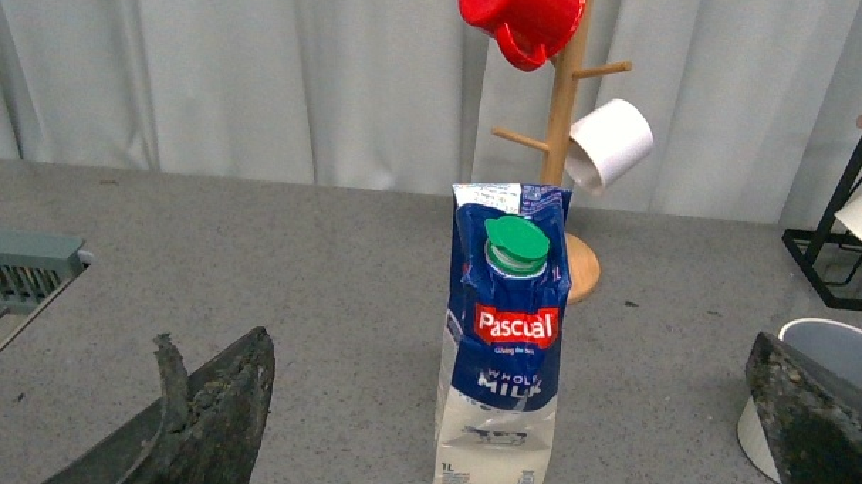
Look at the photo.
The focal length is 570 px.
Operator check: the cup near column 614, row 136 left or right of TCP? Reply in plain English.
Relative to the gripper, the cup near column 614, row 136 is on the right.
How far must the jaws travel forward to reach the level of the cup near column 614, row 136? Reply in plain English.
Depth-wise, along the approach, the cup near column 614, row 136 lies in front of the fingers by 41.2 centimeters.
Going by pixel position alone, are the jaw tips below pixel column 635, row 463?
No.
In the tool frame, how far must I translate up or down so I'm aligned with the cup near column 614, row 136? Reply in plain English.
The TCP, moving up or down in the gripper's frame to center on the cup near column 614, row 136, needs to go 10.3 centimeters down.
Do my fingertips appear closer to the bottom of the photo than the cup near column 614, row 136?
Yes.
